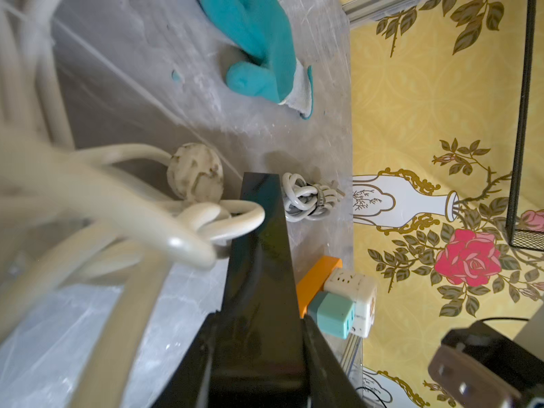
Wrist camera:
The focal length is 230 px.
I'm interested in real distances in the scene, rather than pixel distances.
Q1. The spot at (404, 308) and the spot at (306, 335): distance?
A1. 0.69 m

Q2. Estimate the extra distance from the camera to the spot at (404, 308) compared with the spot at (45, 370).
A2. 0.54 m

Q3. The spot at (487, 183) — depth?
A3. 0.50 m

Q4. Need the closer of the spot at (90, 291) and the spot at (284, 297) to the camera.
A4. The spot at (284, 297)

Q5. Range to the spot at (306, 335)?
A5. 0.08 m

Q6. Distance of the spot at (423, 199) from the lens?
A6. 0.57 m

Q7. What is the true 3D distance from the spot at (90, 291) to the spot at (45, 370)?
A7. 0.03 m

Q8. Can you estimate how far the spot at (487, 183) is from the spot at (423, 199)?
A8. 0.11 m

